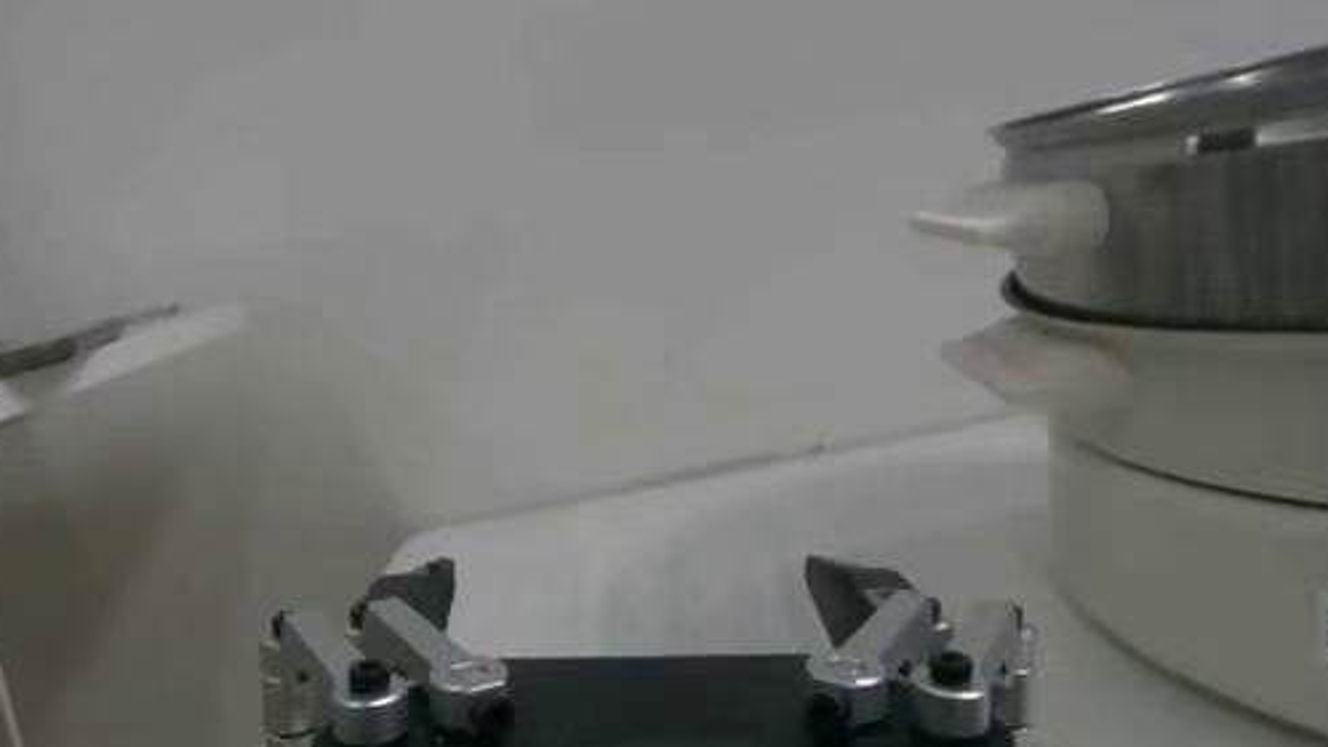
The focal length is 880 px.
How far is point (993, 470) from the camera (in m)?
0.57
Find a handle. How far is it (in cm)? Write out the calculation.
Position in the image: (1033, 217)
Endpoints: (913, 218), (1108, 218)
Size in pixels = 1108 − 913 = 195 px
Physical size ≈ 7.0 cm
Distance from the camera = focal length × physical size ÷ size in pixels = 880 × 7.0 ÷ 195 = 31.6 cm
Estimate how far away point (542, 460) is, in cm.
70.7
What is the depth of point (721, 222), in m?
0.65
